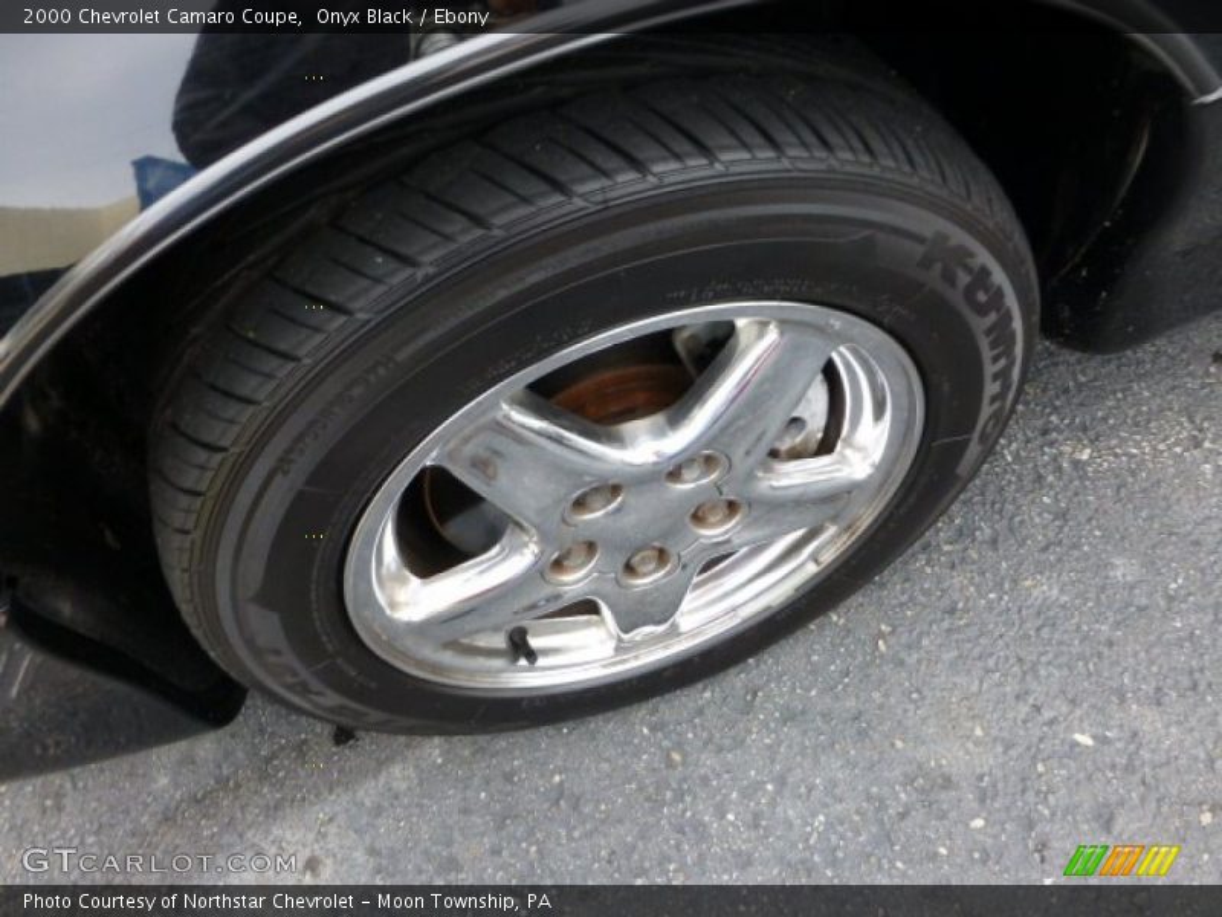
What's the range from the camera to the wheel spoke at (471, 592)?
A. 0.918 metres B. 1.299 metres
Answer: B. 1.299 metres
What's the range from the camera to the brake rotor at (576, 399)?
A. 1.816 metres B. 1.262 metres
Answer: B. 1.262 metres
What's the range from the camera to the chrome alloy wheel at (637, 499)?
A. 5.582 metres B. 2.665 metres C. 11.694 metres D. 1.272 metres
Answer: D. 1.272 metres
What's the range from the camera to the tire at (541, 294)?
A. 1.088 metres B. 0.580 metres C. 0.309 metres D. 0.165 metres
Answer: A. 1.088 metres
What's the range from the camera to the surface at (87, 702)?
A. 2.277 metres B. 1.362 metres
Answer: B. 1.362 metres
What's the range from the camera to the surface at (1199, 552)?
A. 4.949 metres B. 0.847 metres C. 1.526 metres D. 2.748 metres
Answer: C. 1.526 metres
